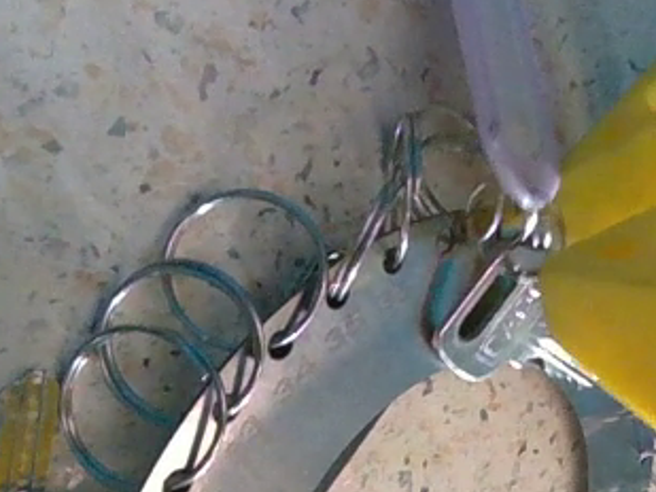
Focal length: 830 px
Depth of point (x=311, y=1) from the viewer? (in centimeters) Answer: That's 12.5 centimeters.
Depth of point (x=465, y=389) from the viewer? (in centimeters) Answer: About 15.6 centimeters from the camera.
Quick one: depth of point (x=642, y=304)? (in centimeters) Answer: The depth is 9.7 centimeters.
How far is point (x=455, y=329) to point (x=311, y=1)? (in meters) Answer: About 0.058 meters.
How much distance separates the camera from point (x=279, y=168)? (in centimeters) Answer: Estimated at 12.7 centimeters.
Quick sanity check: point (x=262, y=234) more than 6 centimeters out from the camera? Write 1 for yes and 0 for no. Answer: 1
